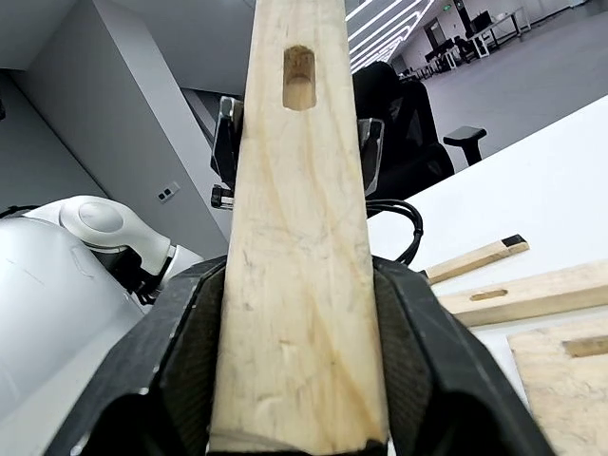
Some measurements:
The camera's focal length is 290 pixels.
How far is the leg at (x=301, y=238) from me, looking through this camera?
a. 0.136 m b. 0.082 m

b

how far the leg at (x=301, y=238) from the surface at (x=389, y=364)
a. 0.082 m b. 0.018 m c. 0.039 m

c

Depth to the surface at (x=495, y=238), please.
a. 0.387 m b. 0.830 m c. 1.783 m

a

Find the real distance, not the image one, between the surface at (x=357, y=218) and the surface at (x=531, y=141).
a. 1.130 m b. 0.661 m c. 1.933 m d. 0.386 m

b

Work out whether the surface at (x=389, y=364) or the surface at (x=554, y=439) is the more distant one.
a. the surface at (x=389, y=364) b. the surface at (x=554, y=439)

b

